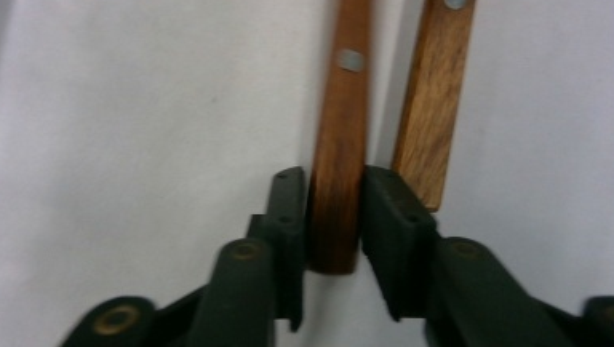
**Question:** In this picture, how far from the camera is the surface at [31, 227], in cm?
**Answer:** ~11.2 centimeters.

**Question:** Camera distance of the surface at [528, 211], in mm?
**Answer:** ~108 millimeters.

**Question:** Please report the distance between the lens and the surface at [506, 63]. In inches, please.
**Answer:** ~4.2 inches.

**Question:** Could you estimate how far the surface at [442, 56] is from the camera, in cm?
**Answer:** ~9.8 centimeters.

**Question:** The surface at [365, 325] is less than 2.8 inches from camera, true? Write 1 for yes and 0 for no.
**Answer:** 0

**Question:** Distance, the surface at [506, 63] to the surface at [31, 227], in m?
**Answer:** ~0.161 meters.

